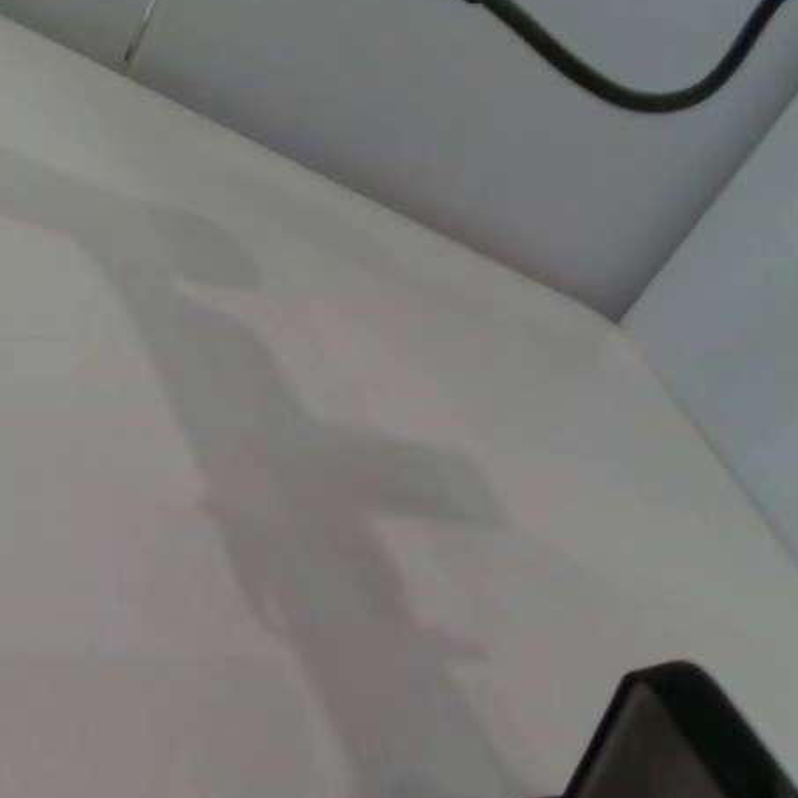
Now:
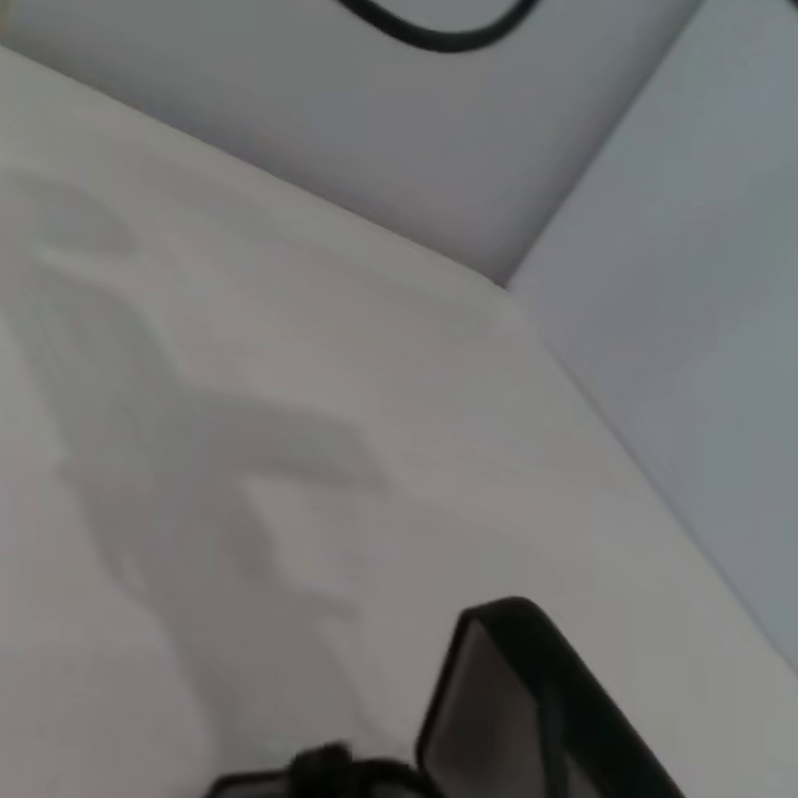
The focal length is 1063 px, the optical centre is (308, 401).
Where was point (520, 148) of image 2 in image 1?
[638, 185]
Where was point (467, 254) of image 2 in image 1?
[579, 290]
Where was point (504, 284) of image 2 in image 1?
[617, 321]
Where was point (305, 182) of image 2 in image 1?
[418, 215]
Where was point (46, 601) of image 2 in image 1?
[189, 632]
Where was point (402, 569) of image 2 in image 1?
[526, 614]
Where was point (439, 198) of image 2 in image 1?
[553, 233]
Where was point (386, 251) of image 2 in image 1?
[499, 286]
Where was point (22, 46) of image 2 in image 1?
[150, 81]
